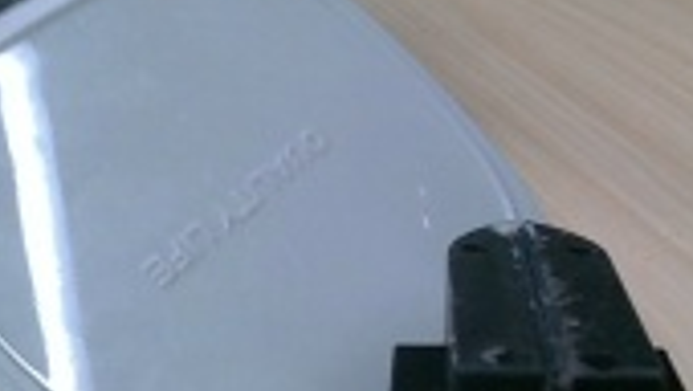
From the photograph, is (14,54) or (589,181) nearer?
(14,54)

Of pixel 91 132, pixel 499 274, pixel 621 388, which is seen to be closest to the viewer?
pixel 621 388

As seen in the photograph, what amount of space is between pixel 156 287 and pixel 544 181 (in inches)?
8.95

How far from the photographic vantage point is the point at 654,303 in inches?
10.53

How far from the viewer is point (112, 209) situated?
0.453ft

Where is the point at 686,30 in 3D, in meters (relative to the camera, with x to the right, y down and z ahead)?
(0.151, -0.073, 0.381)

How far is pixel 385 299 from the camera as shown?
0.114m

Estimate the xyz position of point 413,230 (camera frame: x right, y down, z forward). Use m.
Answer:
(0.009, 0.005, 0.120)

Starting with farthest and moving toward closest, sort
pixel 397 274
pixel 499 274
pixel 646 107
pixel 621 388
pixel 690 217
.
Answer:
1. pixel 646 107
2. pixel 690 217
3. pixel 397 274
4. pixel 499 274
5. pixel 621 388

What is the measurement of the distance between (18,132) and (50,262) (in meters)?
0.023

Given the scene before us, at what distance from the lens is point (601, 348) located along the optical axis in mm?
78

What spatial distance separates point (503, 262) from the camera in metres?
0.100

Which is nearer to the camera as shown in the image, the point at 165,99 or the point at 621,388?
the point at 621,388

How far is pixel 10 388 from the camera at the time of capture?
108mm

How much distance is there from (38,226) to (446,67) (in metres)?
0.275

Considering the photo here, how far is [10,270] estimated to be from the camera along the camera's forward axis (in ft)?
0.432

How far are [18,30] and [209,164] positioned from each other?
0.039 metres

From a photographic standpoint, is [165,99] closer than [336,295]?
No

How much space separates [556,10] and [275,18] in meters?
0.284

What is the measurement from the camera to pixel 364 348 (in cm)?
11.0

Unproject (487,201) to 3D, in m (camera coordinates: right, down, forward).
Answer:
(0.020, 0.001, 0.126)

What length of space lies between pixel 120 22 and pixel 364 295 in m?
0.068

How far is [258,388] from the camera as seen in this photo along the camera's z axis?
106 mm
